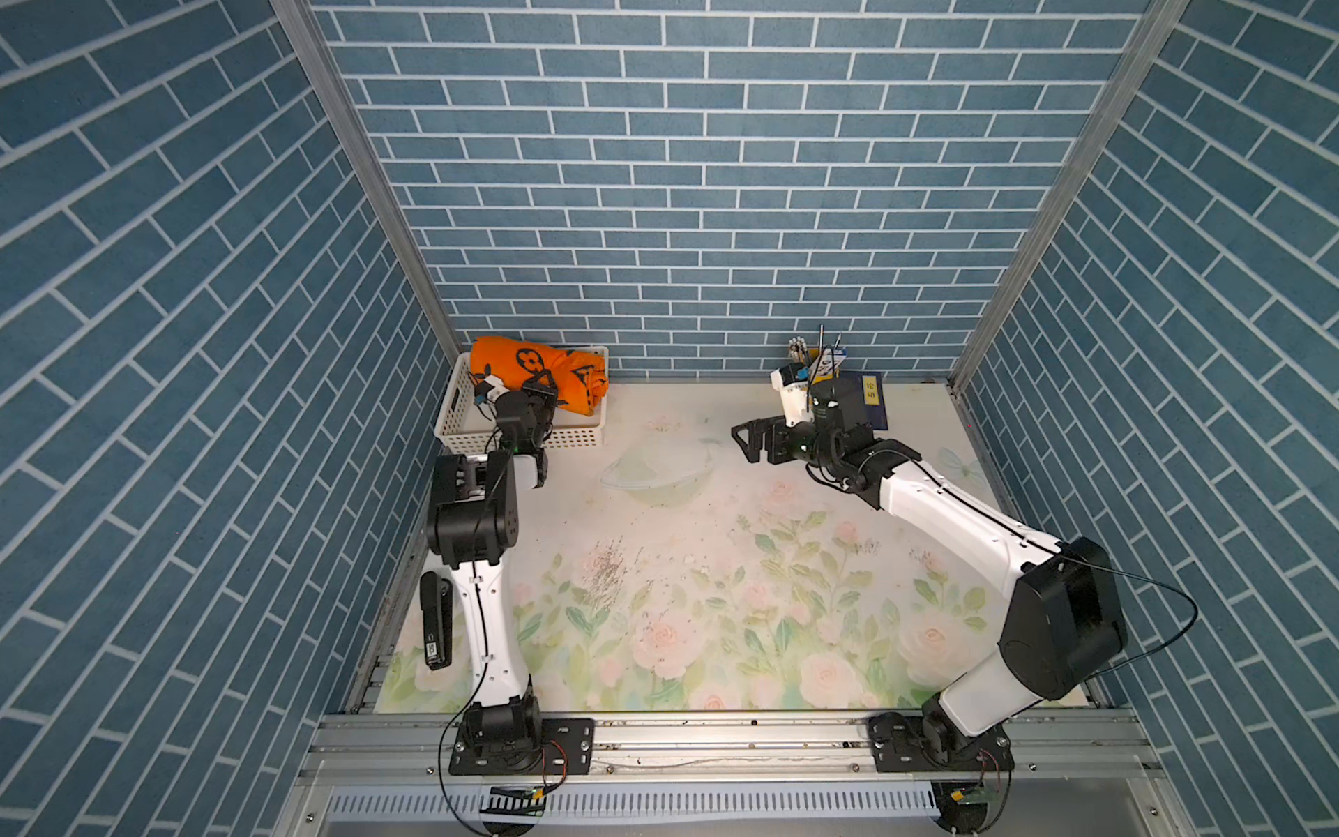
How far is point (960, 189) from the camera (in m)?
0.91
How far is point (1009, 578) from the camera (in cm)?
47.2
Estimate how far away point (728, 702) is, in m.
0.80
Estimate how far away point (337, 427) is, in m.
0.80
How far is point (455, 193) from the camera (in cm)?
91.1
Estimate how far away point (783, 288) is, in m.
1.07
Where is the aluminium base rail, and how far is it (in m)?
(340, 748), 0.761 m
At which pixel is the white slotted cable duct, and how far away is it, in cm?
(648, 803), 71.0 cm
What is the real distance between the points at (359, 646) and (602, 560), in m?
0.42
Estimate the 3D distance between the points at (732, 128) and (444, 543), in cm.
74.8
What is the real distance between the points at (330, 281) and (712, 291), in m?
0.66
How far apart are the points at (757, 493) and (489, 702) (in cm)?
59.2
